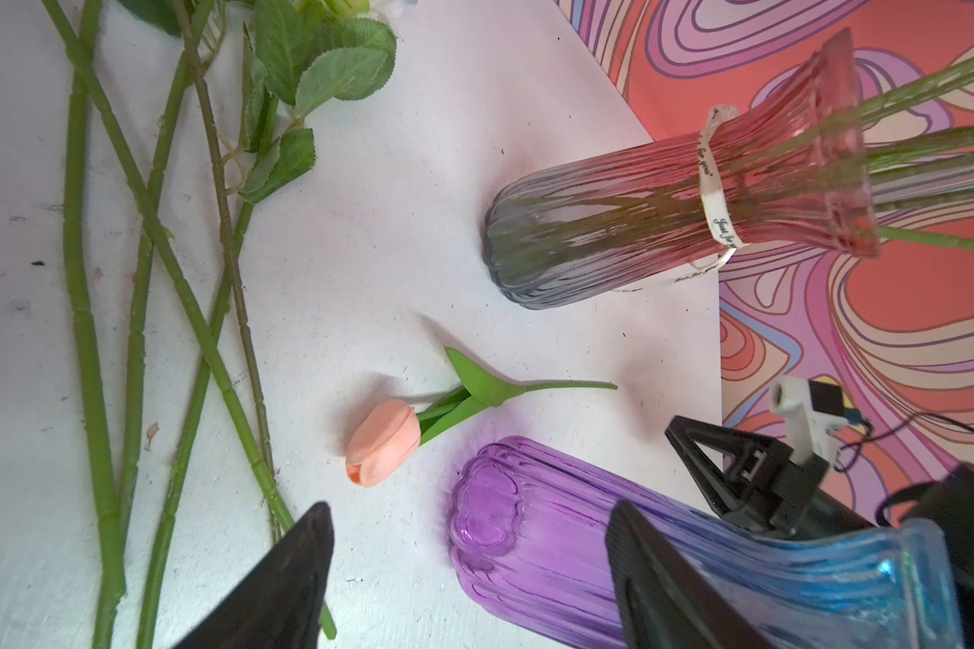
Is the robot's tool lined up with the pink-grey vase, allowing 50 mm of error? nope
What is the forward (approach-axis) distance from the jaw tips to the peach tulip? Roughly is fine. 89 mm
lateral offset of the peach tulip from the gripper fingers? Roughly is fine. 45 mm to the left
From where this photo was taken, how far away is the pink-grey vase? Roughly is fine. 226 mm
